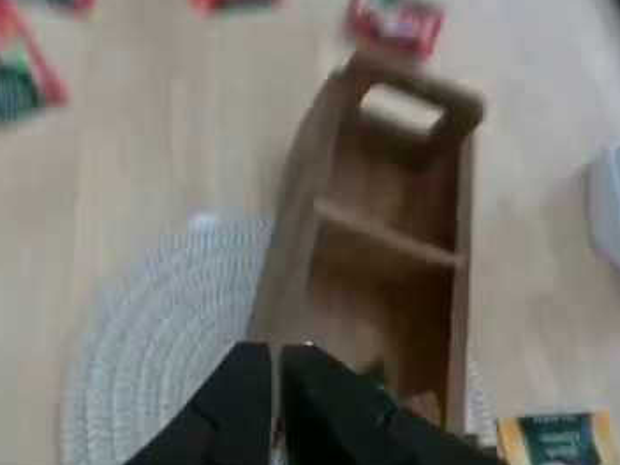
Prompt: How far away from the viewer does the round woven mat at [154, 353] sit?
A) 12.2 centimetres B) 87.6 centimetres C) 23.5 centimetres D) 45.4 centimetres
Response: C)

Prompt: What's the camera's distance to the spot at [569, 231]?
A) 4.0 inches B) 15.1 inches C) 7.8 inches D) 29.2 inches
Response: B)

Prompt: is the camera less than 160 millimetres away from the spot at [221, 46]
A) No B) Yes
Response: A)

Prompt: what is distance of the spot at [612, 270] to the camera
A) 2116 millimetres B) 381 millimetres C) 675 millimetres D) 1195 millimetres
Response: B)

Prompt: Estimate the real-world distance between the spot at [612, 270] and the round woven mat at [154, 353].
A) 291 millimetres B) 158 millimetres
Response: A)

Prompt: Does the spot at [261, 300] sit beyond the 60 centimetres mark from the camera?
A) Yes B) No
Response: B)

